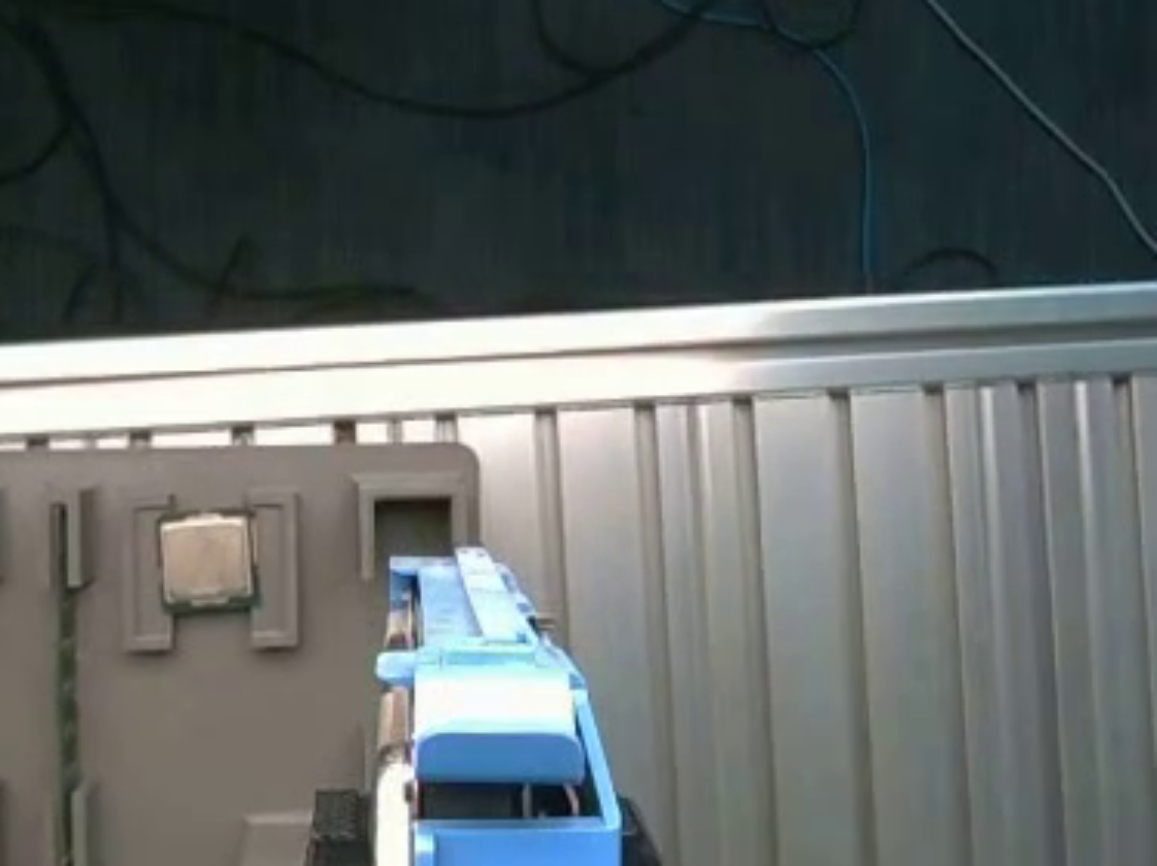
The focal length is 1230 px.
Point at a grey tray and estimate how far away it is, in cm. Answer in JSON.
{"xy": [44, 685], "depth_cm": 46.5}
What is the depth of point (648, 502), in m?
0.490
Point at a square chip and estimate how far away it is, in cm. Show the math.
Pixel: (202, 558)
Opposite edges: (205, 514), (205, 607)
Apparent span = 607 - 514 = 93 px
Physical span ≈ 3.5 cm
Distance = focal length × physical span / apparent span = 1230 × 3.5 / 93 = 46.3 cm
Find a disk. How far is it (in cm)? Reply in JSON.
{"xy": [496, 821], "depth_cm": 12.5}
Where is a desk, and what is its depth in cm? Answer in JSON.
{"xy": [976, 651], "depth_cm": 49.2}
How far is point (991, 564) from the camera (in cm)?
49.4
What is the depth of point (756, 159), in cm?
135.0
